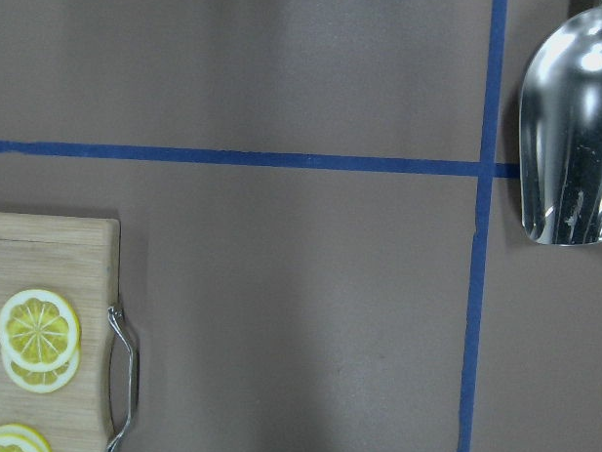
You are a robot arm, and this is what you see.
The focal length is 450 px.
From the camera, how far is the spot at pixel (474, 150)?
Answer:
Approx. 0.316 m
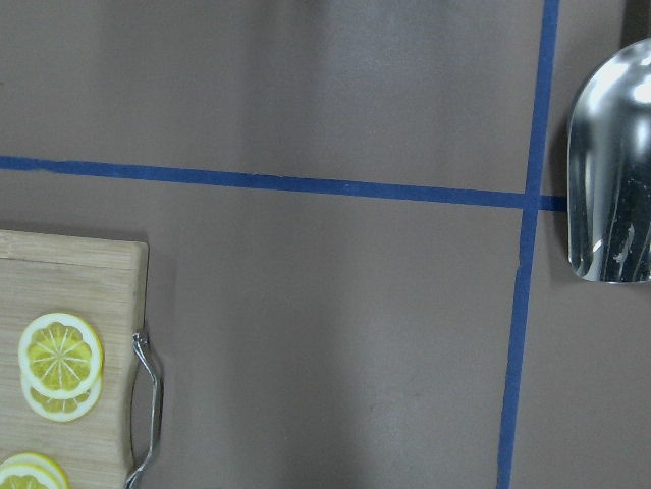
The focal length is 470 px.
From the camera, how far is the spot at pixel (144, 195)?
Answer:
Approx. 0.337 m
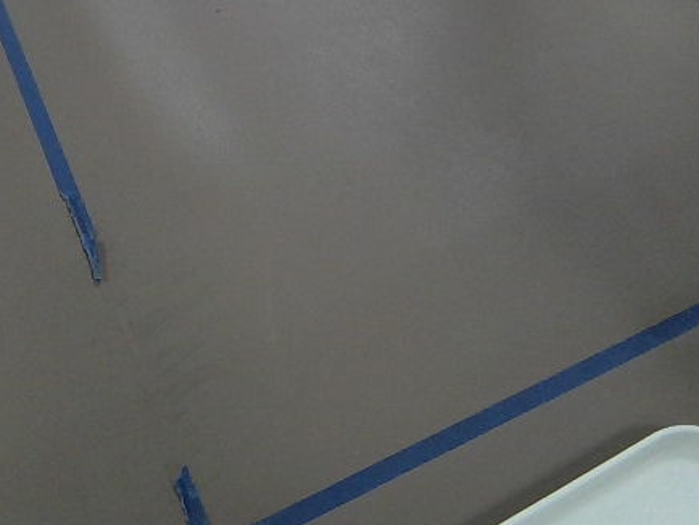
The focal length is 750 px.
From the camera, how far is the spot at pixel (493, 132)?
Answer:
Approx. 0.428 m
